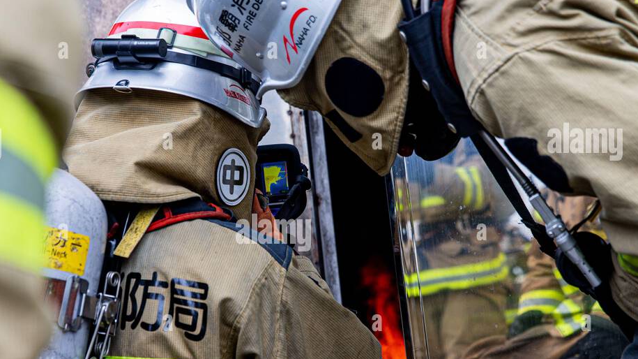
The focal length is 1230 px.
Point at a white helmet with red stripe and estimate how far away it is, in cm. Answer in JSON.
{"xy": [171, 57], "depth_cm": 196.1}
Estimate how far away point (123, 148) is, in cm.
191.7
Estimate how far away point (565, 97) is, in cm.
148.6
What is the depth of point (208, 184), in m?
1.981
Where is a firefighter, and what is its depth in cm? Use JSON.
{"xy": [204, 276], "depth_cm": 184.0}
